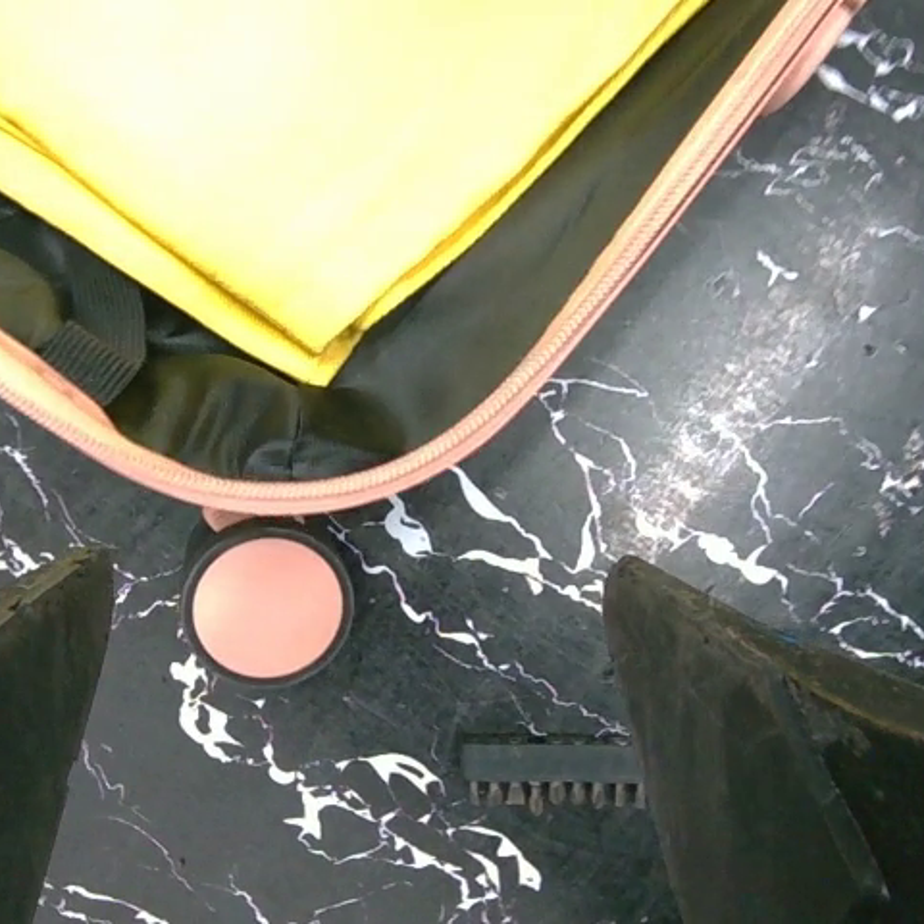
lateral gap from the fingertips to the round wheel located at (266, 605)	29 mm left.
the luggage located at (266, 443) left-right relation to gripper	Left.
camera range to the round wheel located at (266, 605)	258 mm.
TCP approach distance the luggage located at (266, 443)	66 mm.
